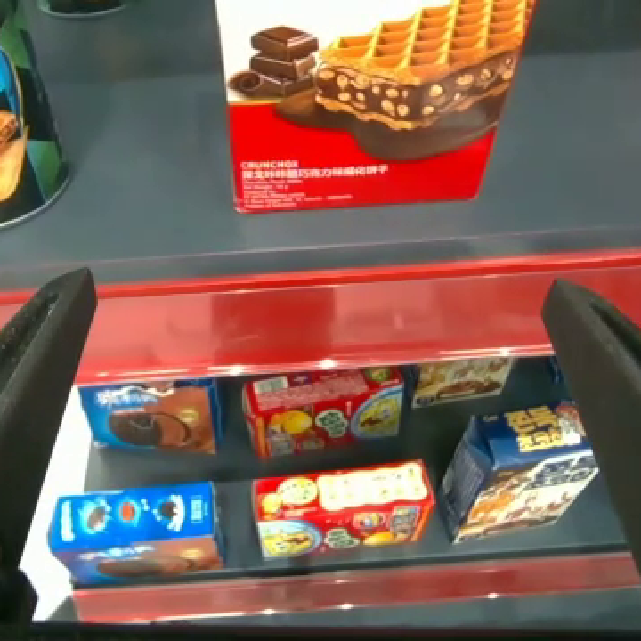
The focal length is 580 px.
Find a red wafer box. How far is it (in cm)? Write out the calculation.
Pixel: (365, 506)
Edges: (257, 520), (432, 499)
Size in pixels = √((432 − 257)² + (520 − 499)²) = 176 px
True size ≈ 14.5 cm
Depth = focal length × true size / size in pixels = 580 × 14.5 / 176 = 47.8 cm
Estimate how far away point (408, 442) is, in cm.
58.8
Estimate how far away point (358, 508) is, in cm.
47.9
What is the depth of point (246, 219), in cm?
23.0
